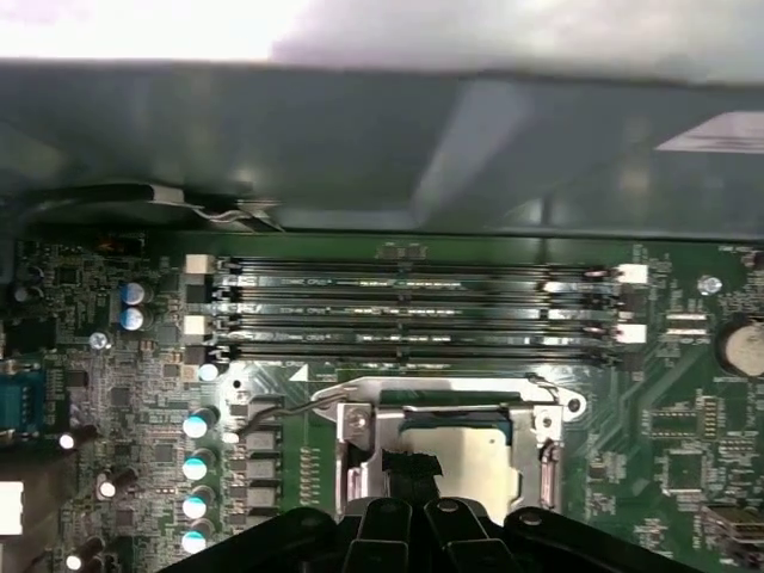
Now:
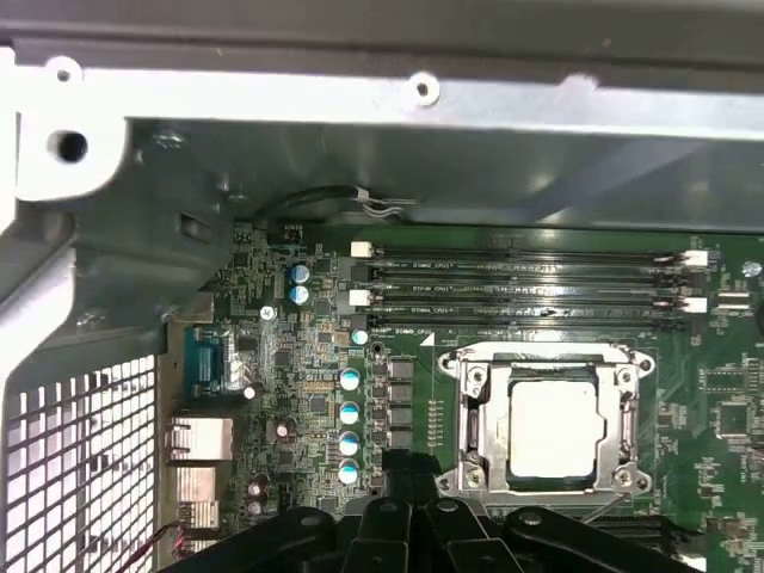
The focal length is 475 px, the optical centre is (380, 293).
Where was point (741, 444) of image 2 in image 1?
[694, 502]
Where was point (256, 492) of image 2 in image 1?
[74, 566]
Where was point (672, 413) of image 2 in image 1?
[608, 464]
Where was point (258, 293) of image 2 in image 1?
[90, 315]
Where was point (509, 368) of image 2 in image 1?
[400, 409]
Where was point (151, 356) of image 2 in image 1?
out of view
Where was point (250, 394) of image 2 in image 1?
[67, 443]
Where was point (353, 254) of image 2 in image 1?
[190, 271]
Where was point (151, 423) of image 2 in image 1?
out of view
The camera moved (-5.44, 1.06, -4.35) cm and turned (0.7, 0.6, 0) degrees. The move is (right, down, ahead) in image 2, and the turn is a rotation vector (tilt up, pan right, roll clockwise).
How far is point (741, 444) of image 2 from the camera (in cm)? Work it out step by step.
Match in image 1: (694, 502)
Lens distortion: small
With the camera's turn undone = (694, 502) rotated by (-0.7, -0.6, 0) degrees = (689, 508)
Disparity in y = 508 − 444 = 64 px
Pixels from centre = 508 − 293 = 215 px
Depth = (focal length × move down − pixels from centre × move ahead) / disparity = (475 × 1.06 − 215 × (-4.35)) / 64 = (503.5 − (-935.25)) / 64 = 1438.75 / 64 = 22.5 cm
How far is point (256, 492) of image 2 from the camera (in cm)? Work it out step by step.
Match in image 1: (74, 566)
Lens distortion: small
With the camera's turn undone = (74, 566) rotated by (-0.7, -0.6, 0) degrees = (65, 576)
Disparity in x = 65 − 256 = -191 px
Pixels from centre = 65 − 380 = -315 px
Depth = (focal length × move right − pixels from centre × move ahead) / disparity = (475 × (-5.44) − (-315) × (-4.35)) / (-191) = (-2584 − 1370.25) / (-191) = -3954.25 / (-191) = 20.7 cm
